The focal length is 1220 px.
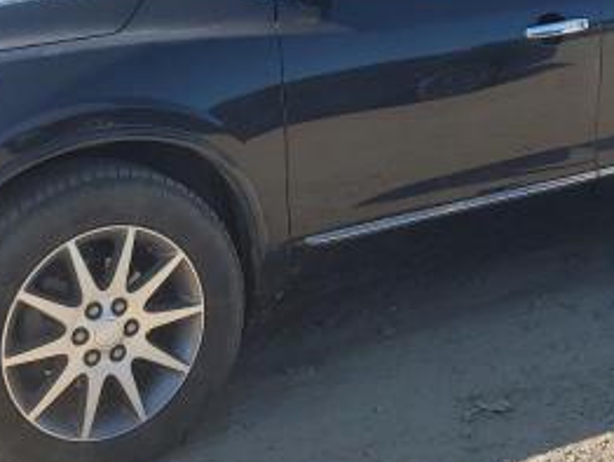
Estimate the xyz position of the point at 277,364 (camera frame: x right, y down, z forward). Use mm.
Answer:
(-99, 440, 4102)

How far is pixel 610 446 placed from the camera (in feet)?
11.7

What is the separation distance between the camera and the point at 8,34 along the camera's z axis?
3.13 metres

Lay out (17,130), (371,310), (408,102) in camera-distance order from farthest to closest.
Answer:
(371,310), (408,102), (17,130)

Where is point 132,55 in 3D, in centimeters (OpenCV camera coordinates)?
(-46, -47, 320)

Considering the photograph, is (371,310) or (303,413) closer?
(303,413)

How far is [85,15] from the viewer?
10.6 ft

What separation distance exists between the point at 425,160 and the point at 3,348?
1396 millimetres

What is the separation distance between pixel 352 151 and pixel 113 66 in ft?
2.60

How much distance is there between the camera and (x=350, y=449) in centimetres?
356

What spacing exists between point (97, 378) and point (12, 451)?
0.28 m

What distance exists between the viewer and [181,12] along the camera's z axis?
332 cm

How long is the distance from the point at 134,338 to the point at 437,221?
1074 millimetres

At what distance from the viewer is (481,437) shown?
363 centimetres

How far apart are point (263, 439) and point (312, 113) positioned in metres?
0.96

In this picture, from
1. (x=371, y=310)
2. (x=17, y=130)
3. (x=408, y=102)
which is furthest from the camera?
(x=371, y=310)

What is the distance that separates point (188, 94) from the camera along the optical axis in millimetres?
3258

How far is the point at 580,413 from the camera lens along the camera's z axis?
3770mm

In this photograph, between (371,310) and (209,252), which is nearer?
(209,252)

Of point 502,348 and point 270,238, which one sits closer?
point 270,238

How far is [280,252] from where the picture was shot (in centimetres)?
356

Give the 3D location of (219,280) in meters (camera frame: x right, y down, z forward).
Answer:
(-0.24, 0.13, 3.40)

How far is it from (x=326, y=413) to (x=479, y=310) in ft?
3.23
